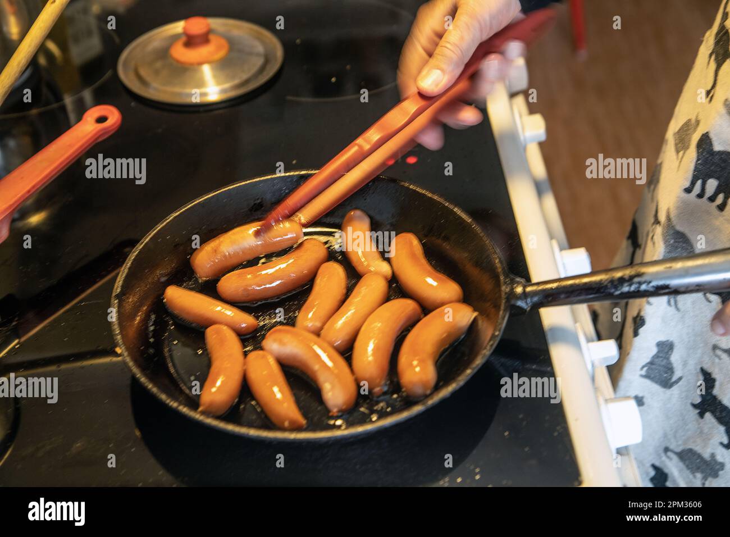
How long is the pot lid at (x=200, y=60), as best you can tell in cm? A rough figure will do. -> approx. 16cm
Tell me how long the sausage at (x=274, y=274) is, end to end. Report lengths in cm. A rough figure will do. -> approx. 8cm
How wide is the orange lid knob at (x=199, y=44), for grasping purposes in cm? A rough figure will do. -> approx. 5cm
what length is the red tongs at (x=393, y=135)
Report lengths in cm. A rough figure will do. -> approx. 27cm
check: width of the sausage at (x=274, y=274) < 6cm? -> yes
